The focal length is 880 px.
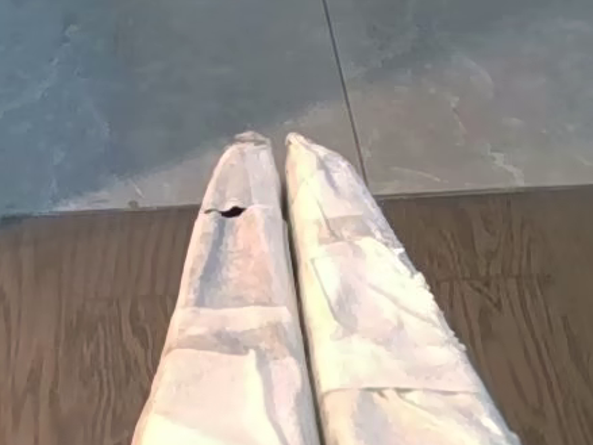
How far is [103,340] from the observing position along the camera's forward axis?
2.948 ft

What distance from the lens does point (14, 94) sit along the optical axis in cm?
115.9

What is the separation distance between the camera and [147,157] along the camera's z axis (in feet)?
3.56

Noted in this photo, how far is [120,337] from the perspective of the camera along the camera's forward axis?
0.90 meters

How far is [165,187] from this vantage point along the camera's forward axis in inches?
41.41

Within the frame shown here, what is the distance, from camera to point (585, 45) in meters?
1.29

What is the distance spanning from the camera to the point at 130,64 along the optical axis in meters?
1.21

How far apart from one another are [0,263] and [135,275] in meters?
0.16

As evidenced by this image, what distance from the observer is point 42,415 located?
0.84m

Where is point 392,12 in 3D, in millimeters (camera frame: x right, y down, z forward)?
(138, -313, 1322)

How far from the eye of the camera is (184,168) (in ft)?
3.54

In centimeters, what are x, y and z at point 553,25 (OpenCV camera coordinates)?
(36.9, -28.8, 131.5)

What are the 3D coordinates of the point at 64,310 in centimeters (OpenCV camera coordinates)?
(-25.3, 9.6, 92.2)

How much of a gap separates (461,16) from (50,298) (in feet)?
2.46
